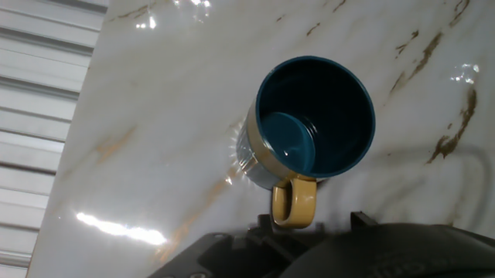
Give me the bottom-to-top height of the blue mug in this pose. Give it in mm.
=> It's 103 mm tall.
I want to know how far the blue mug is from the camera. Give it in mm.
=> Looks like 332 mm.
